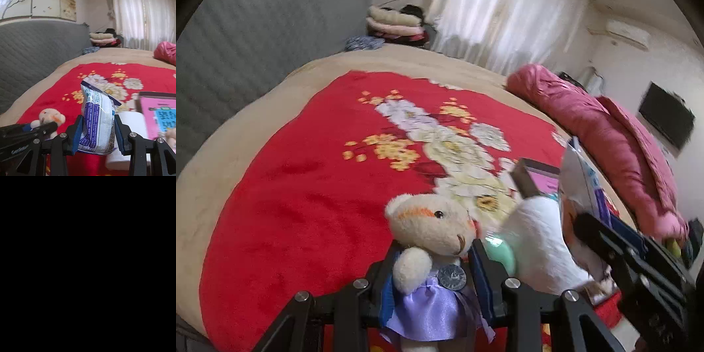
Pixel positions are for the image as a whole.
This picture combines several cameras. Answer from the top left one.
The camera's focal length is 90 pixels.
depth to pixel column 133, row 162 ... 4.1 centimetres
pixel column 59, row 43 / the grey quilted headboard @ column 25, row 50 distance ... 46.6 centimetres
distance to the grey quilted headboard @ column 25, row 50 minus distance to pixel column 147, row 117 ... 31.5 centimetres
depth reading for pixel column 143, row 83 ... 43.9 centimetres
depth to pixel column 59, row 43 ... 93.7 centimetres
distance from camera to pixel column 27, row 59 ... 58.5 centimetres
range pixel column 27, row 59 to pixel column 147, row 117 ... 81.0 centimetres
